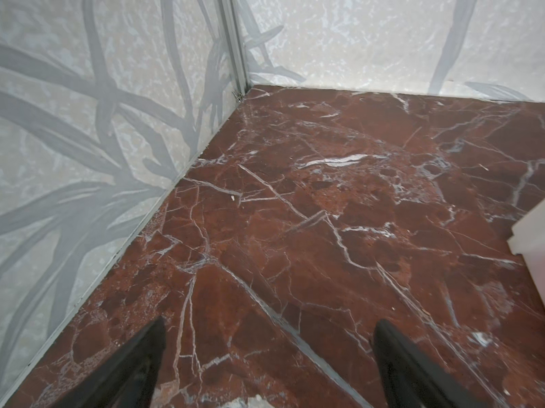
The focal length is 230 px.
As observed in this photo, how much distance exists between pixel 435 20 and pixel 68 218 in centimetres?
59.0

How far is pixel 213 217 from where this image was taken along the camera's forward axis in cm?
30.2

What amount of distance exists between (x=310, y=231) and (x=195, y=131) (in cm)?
31.6

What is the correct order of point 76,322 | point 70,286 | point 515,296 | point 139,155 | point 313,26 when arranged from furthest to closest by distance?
point 313,26, point 139,155, point 70,286, point 76,322, point 515,296

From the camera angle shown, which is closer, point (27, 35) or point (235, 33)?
point (27, 35)

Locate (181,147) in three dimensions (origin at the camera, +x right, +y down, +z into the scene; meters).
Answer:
(-0.172, -0.100, 0.431)

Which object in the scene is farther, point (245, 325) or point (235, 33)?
point (235, 33)

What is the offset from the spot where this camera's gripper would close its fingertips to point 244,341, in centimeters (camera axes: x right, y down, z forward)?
(-2.4, 6.8, 11.8)

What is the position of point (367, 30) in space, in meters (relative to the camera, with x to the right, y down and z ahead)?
(0.165, -0.283, 0.401)

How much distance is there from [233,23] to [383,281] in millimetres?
501

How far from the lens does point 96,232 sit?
0.316 meters

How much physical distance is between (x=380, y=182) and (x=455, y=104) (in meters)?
0.212

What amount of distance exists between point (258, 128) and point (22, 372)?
43.4 centimetres

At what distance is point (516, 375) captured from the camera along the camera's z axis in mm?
177

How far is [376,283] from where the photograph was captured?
228 mm

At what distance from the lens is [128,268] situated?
10.70 inches

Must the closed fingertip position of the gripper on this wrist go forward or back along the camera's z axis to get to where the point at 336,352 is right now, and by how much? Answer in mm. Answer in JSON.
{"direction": "forward", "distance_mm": 104}

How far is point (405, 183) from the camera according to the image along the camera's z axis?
0.967 ft

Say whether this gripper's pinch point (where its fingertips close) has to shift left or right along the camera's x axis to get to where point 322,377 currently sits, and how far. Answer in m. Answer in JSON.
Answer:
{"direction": "right", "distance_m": 0.043}

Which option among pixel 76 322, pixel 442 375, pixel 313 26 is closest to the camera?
pixel 442 375

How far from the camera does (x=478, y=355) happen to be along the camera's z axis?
186 millimetres

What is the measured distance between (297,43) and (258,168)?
279mm

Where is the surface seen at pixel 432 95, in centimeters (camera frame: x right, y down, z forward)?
(29.9, -19.0, 43.3)

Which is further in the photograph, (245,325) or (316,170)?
(316,170)

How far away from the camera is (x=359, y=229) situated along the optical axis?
0.265 m

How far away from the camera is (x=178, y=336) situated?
22.1cm

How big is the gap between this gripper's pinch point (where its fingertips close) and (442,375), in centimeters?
5.8
